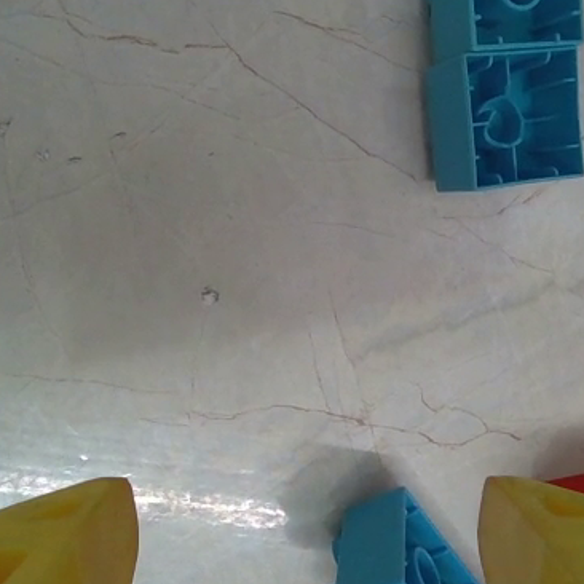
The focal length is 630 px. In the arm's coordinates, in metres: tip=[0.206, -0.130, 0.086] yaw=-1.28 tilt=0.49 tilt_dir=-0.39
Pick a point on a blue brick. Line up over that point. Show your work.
Blue brick: at (415, 576)
Going straight down, the gripper lands at: (217, 394)
Offset right in the picture ≈ 0.042 m
Offset up in the picture ≈ -0.043 m
Picture right, in the arm's axes = (cos(yaw), sin(yaw)) = (cos(-1.28), sin(-1.28)) = (0.287, -0.958)
Picture up, in the arm's axes = (-sin(yaw), cos(yaw)) = (0.958, 0.287)
Move = offset right · picture right + offset up · picture up = 0.042 · (0.287, -0.958) + (-0.043) · (0.958, 0.287) = (-0.029, -0.053) m
Target = tip + move = (0.206, -0.130) + (-0.029, -0.053) = (0.177, -0.183) m
Length of the move = √((-0.029)² + (-0.053)²) = 0.060 m
Lined up before moving (within 0.02 m)? 0.060 ≥ 0.02, so no
